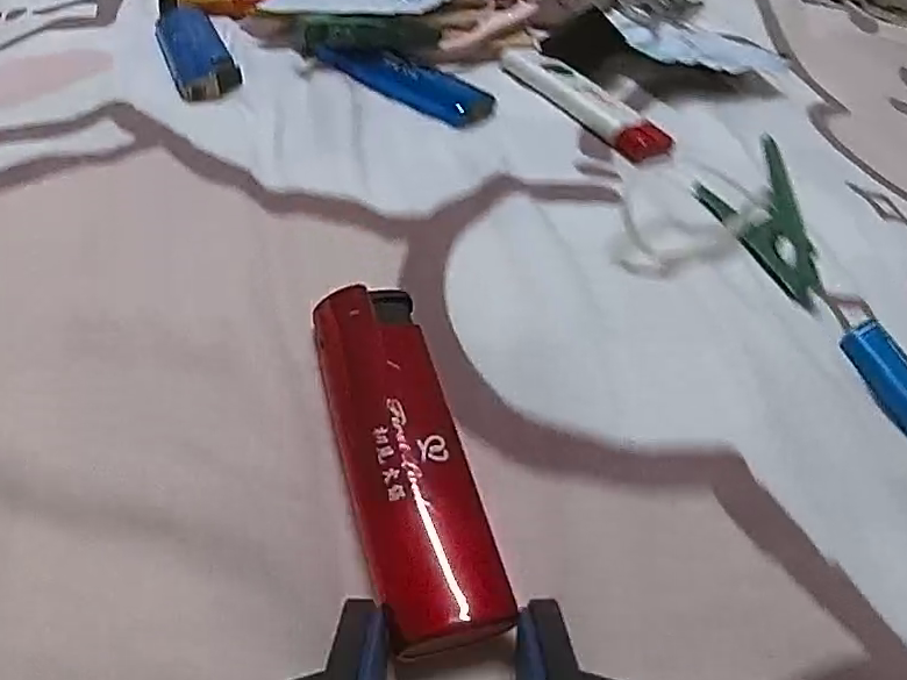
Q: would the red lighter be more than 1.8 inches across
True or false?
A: False
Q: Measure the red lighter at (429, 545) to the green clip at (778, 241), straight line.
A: Around 5.9 inches, point to point.
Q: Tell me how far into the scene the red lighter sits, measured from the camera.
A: The camera is 4.6 inches from the red lighter.
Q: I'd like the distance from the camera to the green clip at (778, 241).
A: Depth: 7.6 inches.
